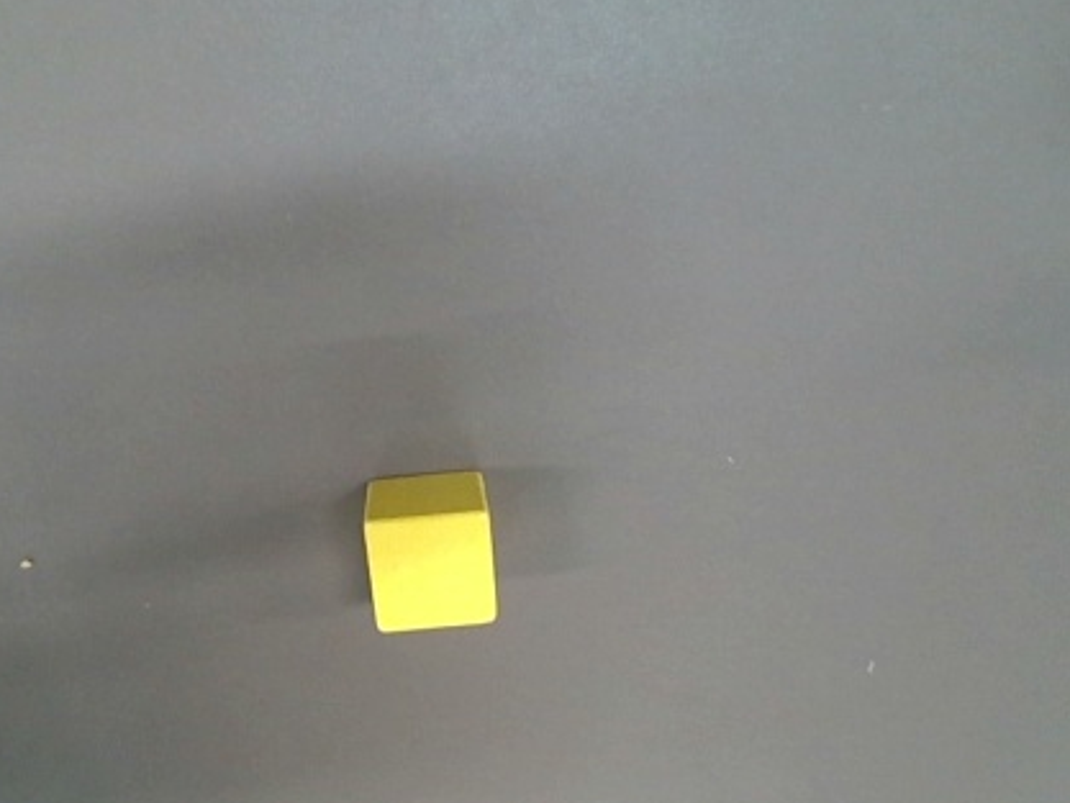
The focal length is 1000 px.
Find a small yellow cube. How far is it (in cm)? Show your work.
Location: (429, 552)
Endpoints: (422, 476), (436, 629)
Apparent size = sqrt((436 - 422)^2 + (629 - 476)^2) = 154 px
Actual size ≈ 6.4 cm
Depth = focal length * actual size / apparent size = 1000 * 6.4 / 154 = 41.6 cm
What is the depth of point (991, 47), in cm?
37.0
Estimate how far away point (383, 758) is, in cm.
48.2
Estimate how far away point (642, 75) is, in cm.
37.3
